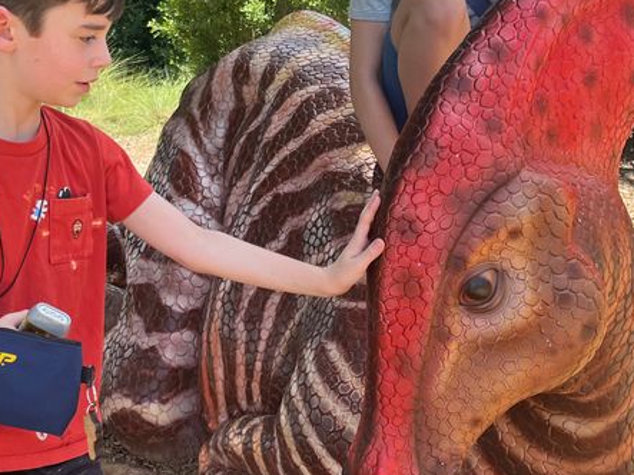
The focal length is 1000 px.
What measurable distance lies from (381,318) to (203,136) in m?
1.86

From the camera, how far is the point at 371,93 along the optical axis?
7.17ft

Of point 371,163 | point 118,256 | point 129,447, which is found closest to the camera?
point 371,163

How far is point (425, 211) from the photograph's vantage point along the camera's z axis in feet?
4.97

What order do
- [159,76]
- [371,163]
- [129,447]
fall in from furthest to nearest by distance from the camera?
[159,76] → [129,447] → [371,163]

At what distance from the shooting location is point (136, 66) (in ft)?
53.7

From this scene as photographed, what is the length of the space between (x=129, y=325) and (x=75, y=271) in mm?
1416

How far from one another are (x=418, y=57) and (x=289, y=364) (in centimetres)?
94

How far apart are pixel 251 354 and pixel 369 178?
0.58 meters

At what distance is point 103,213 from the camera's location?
1.83 m

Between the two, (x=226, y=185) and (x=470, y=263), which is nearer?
(x=470, y=263)

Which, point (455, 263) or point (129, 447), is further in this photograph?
point (129, 447)

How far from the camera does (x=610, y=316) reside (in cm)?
168

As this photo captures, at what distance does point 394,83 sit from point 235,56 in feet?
4.00

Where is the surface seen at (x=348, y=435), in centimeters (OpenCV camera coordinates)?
(7, 44, 222)

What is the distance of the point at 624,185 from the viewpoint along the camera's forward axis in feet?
26.1

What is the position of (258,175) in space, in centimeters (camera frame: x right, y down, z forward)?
(-17, -18, 295)

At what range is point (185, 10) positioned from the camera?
1138cm

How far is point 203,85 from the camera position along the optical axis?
11.1ft

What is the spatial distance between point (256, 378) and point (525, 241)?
127 cm

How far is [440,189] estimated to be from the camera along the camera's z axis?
1512mm

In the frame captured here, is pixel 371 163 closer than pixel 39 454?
No

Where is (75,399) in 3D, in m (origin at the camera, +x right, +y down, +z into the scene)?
(-0.38, 0.25, 1.55)
